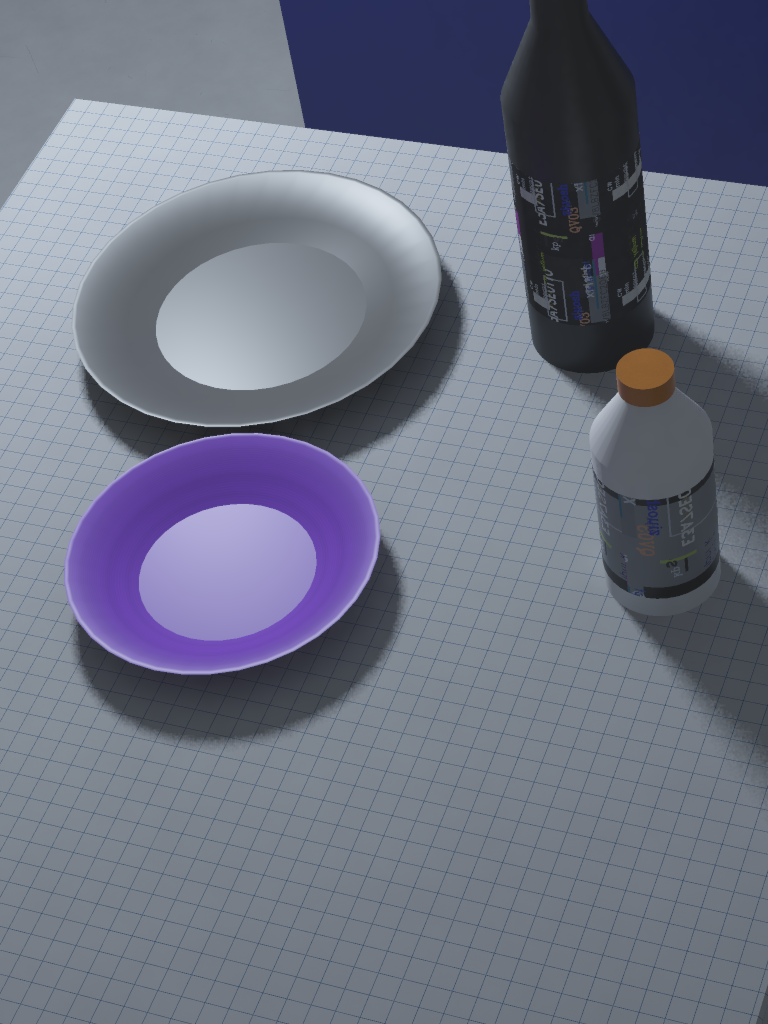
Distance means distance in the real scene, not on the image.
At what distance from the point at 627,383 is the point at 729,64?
782 mm

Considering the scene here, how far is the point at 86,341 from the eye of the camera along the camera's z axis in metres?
1.57

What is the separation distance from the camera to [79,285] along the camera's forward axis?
1.60 m

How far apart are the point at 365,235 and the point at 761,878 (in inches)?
21.55

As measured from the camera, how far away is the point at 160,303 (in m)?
1.61

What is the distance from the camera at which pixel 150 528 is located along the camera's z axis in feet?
4.83

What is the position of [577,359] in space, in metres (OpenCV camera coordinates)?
(0.117, -0.092, 1.514)

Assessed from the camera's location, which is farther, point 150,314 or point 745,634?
point 150,314

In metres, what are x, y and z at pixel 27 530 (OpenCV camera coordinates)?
(-0.213, 0.011, 1.497)

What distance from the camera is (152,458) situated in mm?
1490

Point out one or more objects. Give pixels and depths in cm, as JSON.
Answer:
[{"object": "bottle", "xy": [655, 490], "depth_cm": 131.0}]

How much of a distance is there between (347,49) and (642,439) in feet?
3.00

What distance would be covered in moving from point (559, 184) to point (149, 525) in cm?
31.2

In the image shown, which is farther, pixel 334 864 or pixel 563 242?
pixel 563 242

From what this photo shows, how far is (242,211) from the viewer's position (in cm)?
164.8

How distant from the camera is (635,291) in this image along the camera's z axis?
1.49 meters

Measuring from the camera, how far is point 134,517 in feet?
4.84

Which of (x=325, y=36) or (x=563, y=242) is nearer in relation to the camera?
(x=563, y=242)
